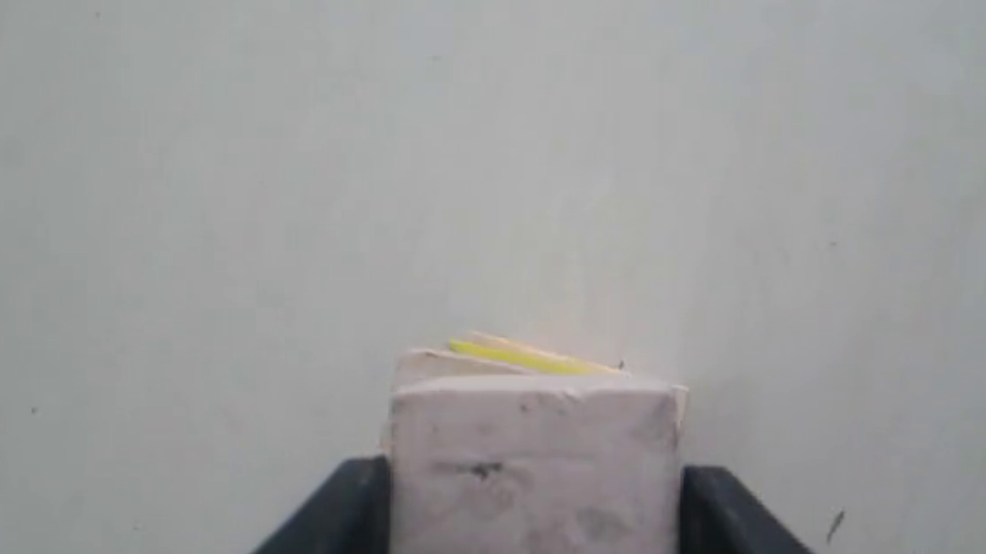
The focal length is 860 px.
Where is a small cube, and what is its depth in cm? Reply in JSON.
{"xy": [535, 519], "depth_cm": 9.8}
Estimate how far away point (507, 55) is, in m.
0.394
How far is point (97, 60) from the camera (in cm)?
42.1
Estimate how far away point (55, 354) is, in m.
0.405
